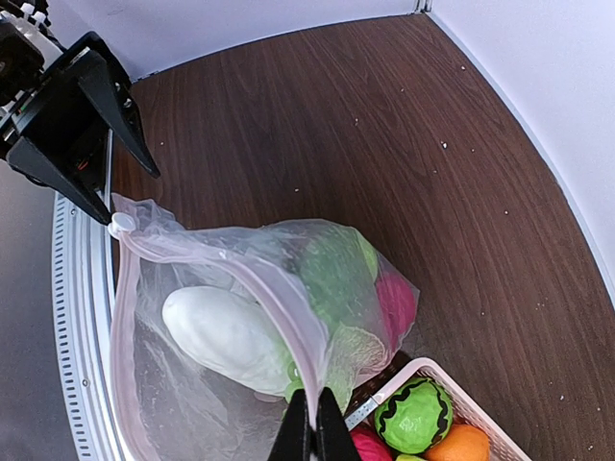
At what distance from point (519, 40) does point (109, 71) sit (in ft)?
1.996

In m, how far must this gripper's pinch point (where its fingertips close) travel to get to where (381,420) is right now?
0.232

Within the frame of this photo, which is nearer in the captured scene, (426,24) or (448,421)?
(448,421)

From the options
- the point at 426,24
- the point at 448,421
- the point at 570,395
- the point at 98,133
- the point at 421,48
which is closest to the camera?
the point at 98,133

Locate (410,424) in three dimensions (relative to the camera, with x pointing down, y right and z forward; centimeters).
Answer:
(18.0, 9.1, 25.4)

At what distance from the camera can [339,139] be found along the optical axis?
1.539 ft

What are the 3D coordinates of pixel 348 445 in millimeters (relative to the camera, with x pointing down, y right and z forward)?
(48, 8, 61)

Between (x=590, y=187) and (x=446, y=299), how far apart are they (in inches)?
12.68

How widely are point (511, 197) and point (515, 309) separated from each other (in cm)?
16.8

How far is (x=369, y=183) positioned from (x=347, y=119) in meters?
0.119

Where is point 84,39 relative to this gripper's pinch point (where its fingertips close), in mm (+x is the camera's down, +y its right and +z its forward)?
(-175, -147, 56)

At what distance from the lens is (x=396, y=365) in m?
0.349

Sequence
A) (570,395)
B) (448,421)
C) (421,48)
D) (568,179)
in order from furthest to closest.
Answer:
(421,48)
(568,179)
(570,395)
(448,421)

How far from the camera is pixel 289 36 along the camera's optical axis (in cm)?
57.5

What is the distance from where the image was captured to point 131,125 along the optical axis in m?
0.165

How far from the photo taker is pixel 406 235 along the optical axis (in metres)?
0.409

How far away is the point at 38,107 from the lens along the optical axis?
13.5 centimetres

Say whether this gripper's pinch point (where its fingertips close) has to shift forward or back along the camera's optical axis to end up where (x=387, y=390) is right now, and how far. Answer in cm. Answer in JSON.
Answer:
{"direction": "forward", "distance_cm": 17.4}

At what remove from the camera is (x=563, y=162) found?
434mm

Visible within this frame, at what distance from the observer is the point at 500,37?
1.541 feet

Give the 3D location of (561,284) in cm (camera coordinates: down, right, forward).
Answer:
(8.1, 36.0, 37.0)

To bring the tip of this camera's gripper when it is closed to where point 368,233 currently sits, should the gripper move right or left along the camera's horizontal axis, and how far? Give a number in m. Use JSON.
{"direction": "right", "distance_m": 0.070}

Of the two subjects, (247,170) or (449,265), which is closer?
(449,265)

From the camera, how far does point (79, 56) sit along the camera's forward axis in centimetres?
14.9

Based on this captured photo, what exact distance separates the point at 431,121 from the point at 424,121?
0.013 meters

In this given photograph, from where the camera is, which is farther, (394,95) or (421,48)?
(421,48)

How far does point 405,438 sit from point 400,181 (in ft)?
1.057
